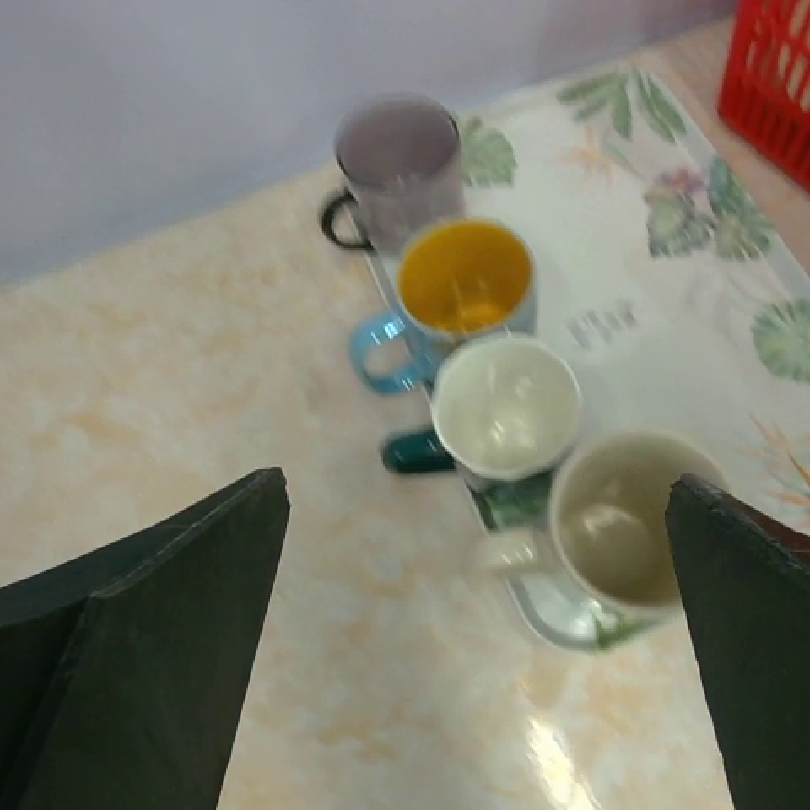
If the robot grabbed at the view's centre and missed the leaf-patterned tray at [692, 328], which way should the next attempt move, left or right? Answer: right
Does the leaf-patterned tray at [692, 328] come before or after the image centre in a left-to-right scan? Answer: after
